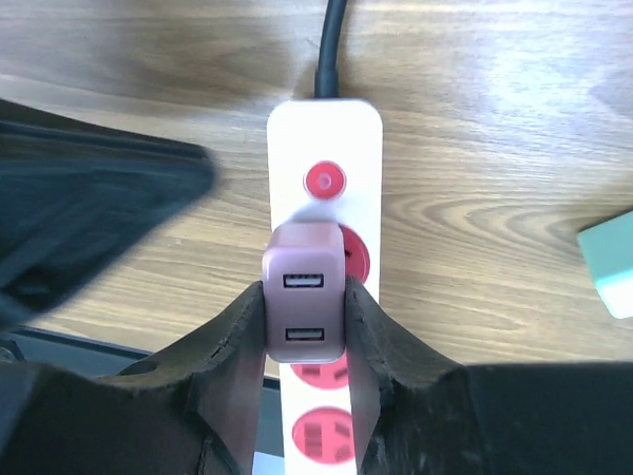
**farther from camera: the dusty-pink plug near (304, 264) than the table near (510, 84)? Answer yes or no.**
No.

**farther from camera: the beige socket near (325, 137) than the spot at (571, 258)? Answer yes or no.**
No.

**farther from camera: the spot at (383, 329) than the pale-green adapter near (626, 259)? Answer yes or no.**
No.

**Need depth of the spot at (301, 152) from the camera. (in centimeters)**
Roughly 16.0 cm.

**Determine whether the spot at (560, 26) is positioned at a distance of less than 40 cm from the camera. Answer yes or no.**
Yes.

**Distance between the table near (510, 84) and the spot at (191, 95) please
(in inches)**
Roughly 5.5 in.

